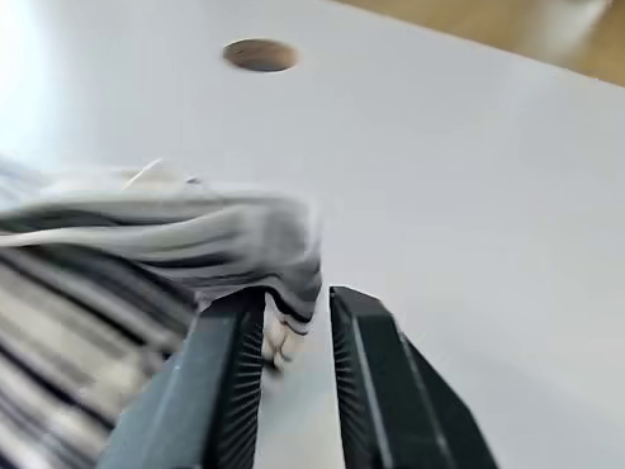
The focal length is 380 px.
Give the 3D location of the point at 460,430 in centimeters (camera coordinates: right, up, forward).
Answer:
(2.3, -3.0, 5.8)

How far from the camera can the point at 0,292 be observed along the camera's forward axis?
0.125 m

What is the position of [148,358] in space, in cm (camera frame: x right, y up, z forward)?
(-4.7, -3.6, 10.7)

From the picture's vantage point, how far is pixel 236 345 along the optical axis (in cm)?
6.6

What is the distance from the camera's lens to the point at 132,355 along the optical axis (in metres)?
0.109

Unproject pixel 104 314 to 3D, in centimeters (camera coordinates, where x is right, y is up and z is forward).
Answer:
(-6.5, -2.5, 11.8)

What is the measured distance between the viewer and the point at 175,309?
11.3cm

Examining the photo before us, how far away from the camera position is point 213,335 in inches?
2.70

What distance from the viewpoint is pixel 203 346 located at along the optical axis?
66 millimetres

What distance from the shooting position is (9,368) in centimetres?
11.2

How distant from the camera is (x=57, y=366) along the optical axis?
111 mm

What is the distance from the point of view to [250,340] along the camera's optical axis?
71 mm
